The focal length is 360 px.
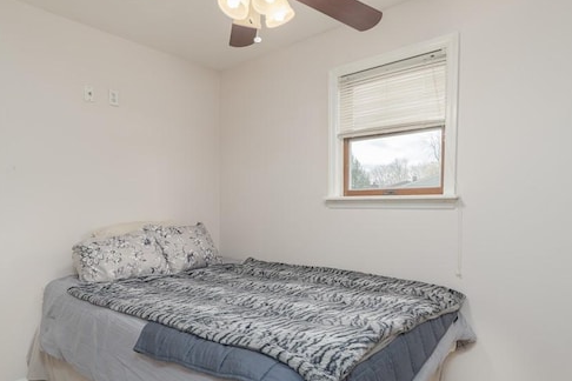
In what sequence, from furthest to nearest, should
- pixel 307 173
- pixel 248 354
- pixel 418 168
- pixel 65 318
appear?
pixel 307 173 → pixel 418 168 → pixel 65 318 → pixel 248 354

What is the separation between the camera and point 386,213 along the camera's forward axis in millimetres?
2374

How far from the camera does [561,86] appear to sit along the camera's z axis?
5.99ft

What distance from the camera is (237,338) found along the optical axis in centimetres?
121

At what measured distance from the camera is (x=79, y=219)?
8.15ft

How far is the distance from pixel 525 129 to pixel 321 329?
1.48 meters

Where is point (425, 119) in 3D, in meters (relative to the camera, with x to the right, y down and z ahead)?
(0.84, -0.43, 2.25)

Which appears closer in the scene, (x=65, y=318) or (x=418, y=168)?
(x=65, y=318)

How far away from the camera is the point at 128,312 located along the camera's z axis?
5.23 ft

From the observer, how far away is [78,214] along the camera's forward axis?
2.48 meters

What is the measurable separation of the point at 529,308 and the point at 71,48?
321 centimetres

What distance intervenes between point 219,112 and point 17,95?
1.66 m

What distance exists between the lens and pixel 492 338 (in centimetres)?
198

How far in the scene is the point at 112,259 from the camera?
7.18 ft

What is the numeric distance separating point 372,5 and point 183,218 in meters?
2.19

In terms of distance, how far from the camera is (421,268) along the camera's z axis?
222cm

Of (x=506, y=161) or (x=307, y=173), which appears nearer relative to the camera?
(x=506, y=161)

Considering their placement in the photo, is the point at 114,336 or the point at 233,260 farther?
the point at 233,260

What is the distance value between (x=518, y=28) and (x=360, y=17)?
89 centimetres

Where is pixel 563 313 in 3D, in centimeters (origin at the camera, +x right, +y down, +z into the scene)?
(133, 59, 179)

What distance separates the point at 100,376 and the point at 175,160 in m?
1.90

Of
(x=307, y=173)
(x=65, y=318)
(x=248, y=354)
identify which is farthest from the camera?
(x=307, y=173)

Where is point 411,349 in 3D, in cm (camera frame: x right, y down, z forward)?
(52, 66, 151)
